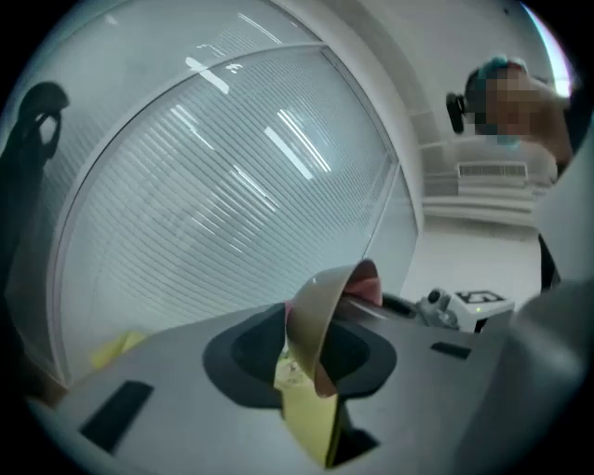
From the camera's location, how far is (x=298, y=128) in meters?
0.448

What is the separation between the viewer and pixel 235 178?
365 millimetres

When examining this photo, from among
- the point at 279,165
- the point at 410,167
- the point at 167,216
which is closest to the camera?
the point at 167,216

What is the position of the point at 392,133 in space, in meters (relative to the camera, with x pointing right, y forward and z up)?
(0.744, 0.820, 0.811)

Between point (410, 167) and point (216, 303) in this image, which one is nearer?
point (216, 303)

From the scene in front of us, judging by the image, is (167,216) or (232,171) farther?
(232,171)

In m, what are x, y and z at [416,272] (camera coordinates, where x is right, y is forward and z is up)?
(1.382, 1.314, -0.408)

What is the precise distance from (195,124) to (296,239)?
1.590 feet

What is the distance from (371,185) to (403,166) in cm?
60.3

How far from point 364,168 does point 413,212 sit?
104.6cm

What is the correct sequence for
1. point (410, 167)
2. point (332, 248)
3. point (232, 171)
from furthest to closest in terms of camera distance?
point (410, 167)
point (332, 248)
point (232, 171)

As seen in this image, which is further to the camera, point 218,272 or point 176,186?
point 218,272

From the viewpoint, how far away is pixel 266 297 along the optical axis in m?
0.464

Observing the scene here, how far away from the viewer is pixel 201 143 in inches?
11.67

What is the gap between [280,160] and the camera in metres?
0.432

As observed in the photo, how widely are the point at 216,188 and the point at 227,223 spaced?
10.3cm

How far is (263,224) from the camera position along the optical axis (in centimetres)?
43.2

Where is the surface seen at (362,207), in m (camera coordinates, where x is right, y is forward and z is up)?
(0.356, 0.713, 0.165)

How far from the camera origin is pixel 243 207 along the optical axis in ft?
1.281

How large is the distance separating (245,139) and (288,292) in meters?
0.542

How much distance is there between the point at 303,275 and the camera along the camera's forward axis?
0.540 m

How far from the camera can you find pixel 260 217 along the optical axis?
16.62 inches

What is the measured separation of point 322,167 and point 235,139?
0.342 metres
